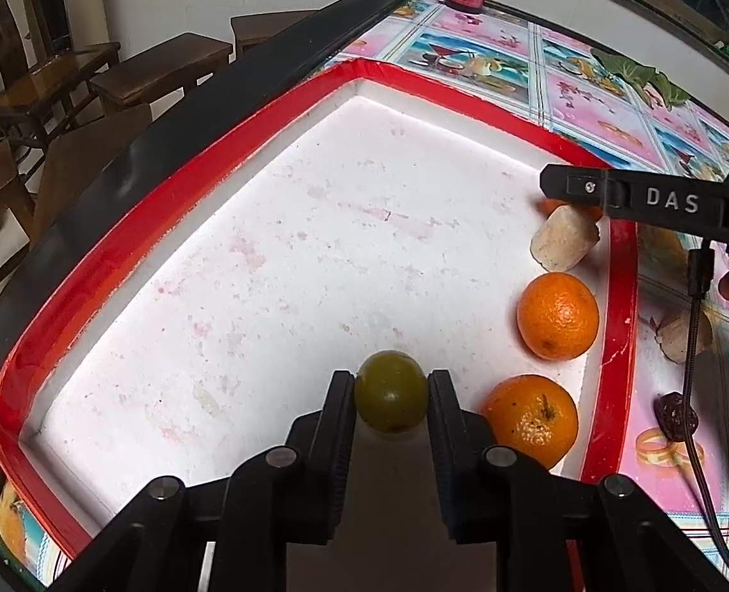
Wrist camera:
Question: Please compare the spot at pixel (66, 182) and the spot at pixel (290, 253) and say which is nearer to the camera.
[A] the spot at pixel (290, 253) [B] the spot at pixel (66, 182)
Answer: [A] the spot at pixel (290, 253)

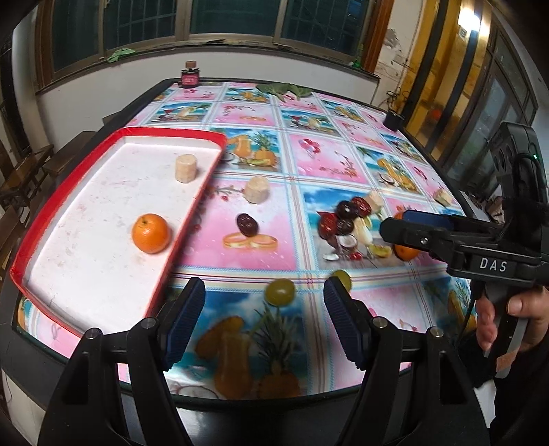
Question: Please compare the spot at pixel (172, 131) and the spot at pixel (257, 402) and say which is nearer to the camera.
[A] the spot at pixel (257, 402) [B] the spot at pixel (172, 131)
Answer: [A] the spot at pixel (257, 402)

